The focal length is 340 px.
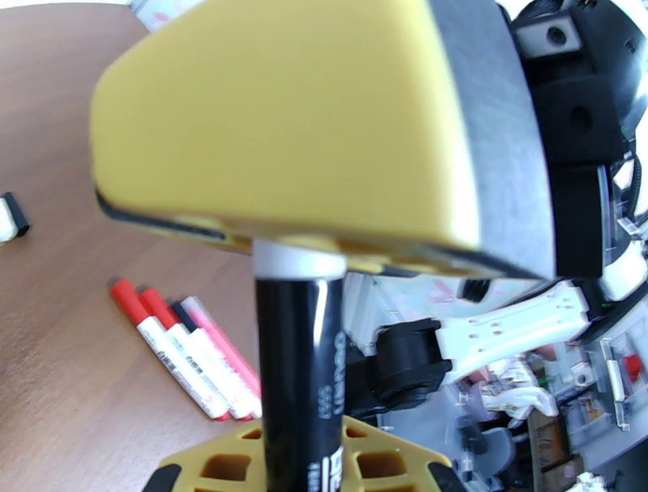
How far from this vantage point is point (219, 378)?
27.2 cm

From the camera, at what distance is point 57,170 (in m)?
0.243

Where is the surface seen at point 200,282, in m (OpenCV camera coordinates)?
(-0.107, 0.025, 0.331)

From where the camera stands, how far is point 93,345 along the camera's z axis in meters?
0.211

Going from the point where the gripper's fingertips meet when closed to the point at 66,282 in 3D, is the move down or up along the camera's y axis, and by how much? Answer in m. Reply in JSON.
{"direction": "up", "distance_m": 0.029}

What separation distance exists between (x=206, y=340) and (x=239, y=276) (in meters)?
0.111

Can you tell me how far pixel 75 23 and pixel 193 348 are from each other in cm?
51.3

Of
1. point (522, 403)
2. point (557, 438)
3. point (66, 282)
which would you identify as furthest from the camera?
point (557, 438)

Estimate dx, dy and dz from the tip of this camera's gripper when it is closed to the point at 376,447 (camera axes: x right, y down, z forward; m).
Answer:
(0.014, -0.003, -0.020)

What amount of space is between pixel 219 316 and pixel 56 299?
0.165 metres

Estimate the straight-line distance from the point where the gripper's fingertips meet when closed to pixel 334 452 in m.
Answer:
0.042

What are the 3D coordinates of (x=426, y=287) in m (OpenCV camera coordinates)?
(0.234, 0.061, 0.647)

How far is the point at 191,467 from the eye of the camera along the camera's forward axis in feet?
0.202

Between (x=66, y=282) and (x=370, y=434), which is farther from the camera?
(x=66, y=282)

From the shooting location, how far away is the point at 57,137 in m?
0.252

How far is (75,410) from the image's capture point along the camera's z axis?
173 mm

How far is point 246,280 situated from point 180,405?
17.3cm

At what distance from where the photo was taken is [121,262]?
0.871ft

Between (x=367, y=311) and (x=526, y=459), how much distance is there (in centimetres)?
261.4

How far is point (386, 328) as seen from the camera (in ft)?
1.130

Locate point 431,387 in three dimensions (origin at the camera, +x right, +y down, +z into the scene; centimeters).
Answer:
(12.6, 13.3, 31.5)

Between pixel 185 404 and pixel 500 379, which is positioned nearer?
pixel 185 404

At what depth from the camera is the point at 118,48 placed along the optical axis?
383 mm

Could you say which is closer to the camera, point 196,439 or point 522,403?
point 196,439

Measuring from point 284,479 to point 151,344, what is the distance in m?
0.233

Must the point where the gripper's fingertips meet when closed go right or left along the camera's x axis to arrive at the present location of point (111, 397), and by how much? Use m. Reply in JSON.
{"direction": "left", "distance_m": 0.146}

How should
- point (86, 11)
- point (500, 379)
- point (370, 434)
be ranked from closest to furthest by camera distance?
point (370, 434) → point (86, 11) → point (500, 379)
